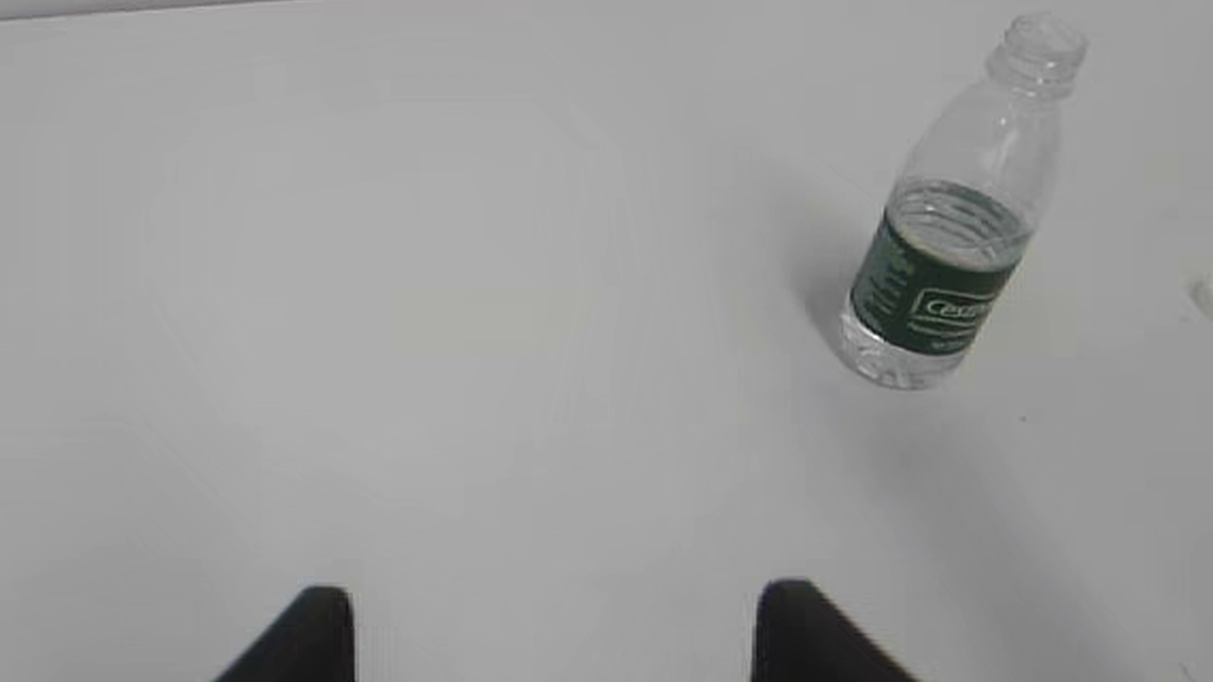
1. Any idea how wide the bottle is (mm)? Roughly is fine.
54
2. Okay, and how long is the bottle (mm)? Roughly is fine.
165
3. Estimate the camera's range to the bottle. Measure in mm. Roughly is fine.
404
